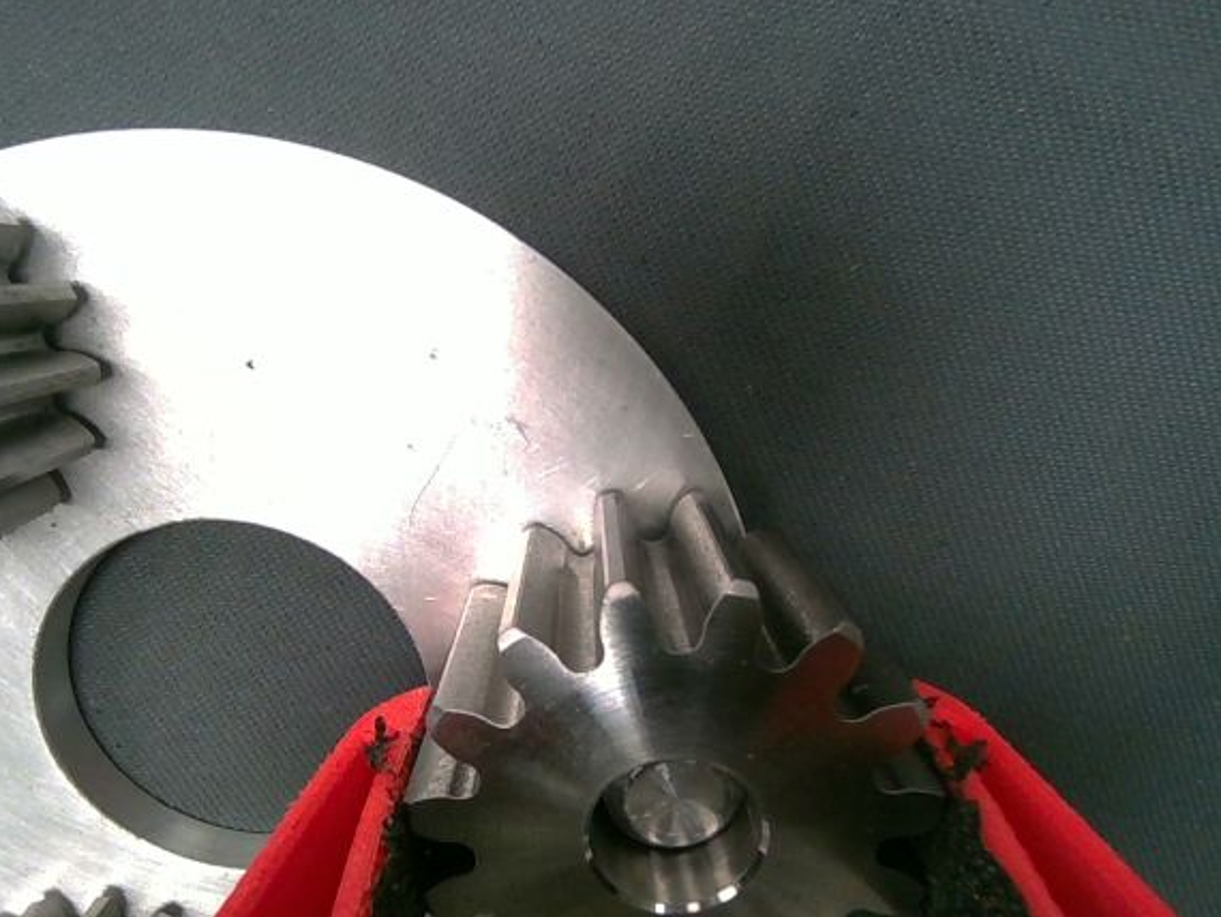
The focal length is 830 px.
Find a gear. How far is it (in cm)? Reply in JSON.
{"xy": [669, 774], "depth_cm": 7.8}
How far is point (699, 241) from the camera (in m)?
0.10
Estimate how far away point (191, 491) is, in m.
0.10
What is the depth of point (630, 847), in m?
0.08
